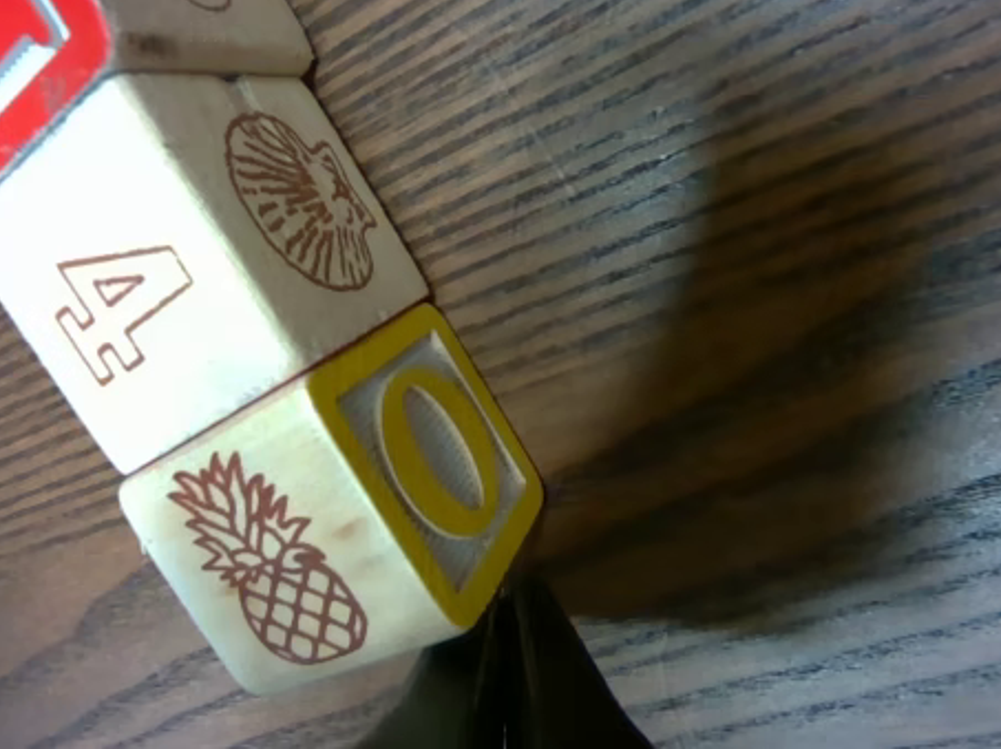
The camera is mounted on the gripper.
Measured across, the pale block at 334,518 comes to 28 mm.
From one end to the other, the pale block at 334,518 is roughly 41 mm.
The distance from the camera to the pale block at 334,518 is 67 mm.
